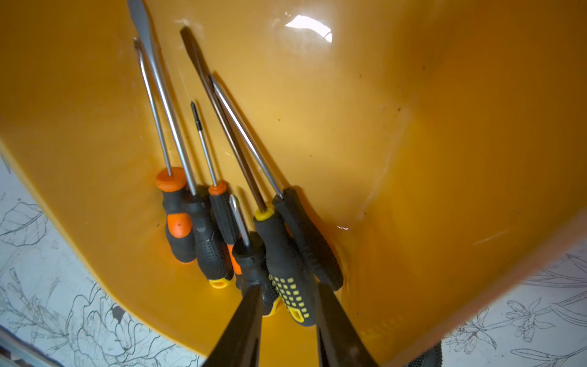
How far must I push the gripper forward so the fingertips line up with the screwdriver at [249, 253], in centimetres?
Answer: 4.3 cm.
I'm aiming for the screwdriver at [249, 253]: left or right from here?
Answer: Left.
